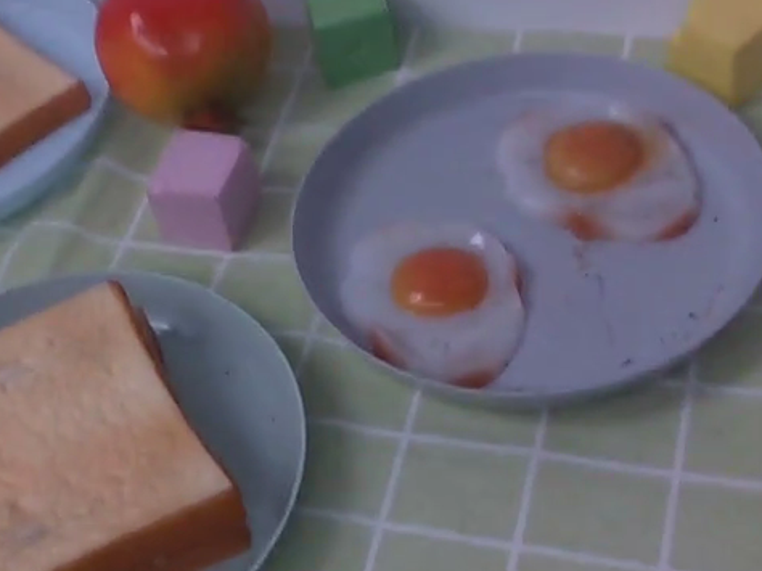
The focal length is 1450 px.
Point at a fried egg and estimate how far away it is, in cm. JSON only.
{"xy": [433, 279], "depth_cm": 57.1}
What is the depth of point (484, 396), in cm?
52.7
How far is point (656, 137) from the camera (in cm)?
59.4
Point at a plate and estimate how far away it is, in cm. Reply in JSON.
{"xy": [632, 303], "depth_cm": 55.1}
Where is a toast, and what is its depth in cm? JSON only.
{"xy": [53, 491], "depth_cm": 50.6}
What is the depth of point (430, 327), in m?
0.56
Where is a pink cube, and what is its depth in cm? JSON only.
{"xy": [204, 177], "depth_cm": 60.2}
